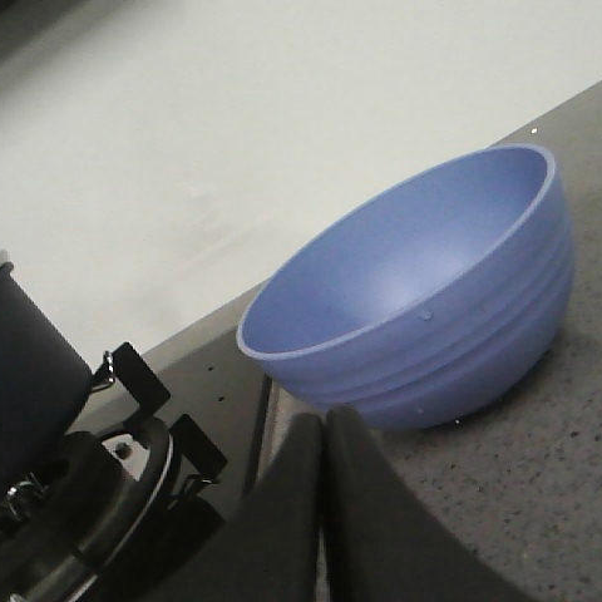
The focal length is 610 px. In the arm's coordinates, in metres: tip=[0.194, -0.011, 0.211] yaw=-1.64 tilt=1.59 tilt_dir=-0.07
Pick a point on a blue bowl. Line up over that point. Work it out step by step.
Blue bowl: at (411, 314)
Where the gripper would land: below the image
Error right in the image ≈ 0.021 m
Error up in the image ≈ 0.077 m
Image right, in the arm's axes = (cos(yaw), sin(yaw)) = (cos(-1.64), sin(-1.64)) = (-0.069, -0.998)
Image up, in the arm's axes = (-sin(yaw), cos(yaw)) = (0.998, -0.069)
Move = error right × image right + error up × image up = 0.021 × (-0.069, -0.998) + 0.077 × (0.998, -0.069) = (0.075, -0.026) m
Goal = tip + move = (0.194, -0.011) + (0.075, -0.026) = (0.269, -0.037) m
Length of the move = √(0.075² + (-0.026)²) = 0.079 m
Lined up to begin with (within 0.02 m)? 0.079 ≥ 0.02, so no
